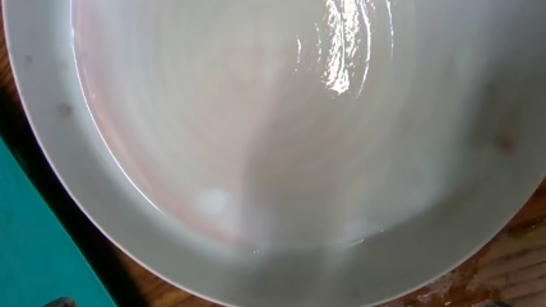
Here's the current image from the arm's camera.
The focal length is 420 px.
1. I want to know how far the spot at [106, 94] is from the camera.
16.9 cm
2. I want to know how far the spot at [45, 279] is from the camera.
23.3 cm
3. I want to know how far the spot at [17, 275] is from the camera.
24.2 cm
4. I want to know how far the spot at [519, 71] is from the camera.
12.2 cm
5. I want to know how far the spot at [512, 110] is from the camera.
12.5 cm
